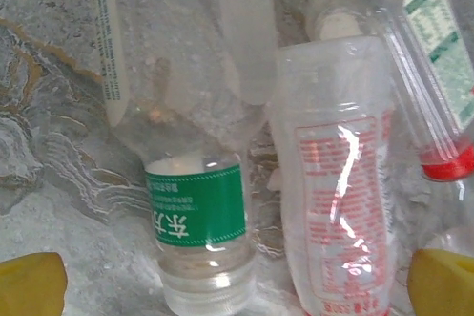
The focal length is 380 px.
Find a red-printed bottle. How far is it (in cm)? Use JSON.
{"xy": [330, 118], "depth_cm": 14.9}
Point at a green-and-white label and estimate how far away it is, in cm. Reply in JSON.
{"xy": [429, 13], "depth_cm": 17.4}
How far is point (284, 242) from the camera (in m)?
0.189
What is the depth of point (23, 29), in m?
0.148
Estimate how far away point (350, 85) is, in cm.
14.7
